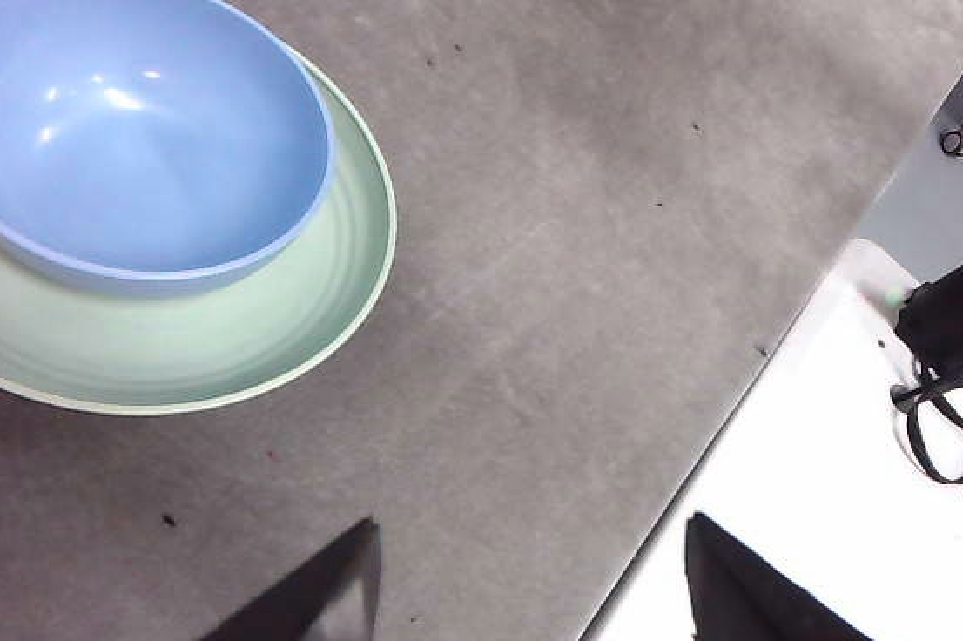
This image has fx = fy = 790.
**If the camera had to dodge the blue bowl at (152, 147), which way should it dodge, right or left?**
right

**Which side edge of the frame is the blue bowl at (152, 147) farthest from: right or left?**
right

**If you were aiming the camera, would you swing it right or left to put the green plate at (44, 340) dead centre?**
left

